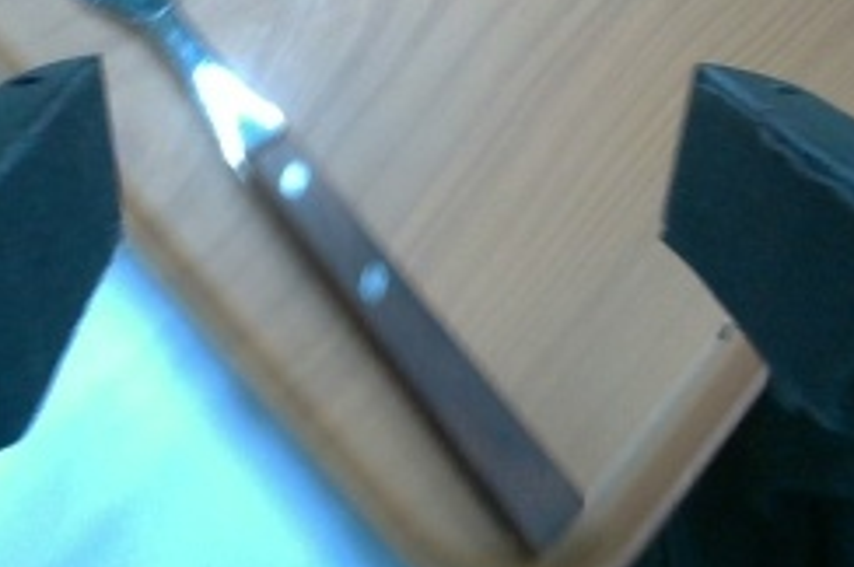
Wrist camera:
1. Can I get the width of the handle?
About 1.4 centimetres
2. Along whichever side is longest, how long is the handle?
About 10.0 centimetres
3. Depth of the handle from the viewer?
About 15.6 centimetres
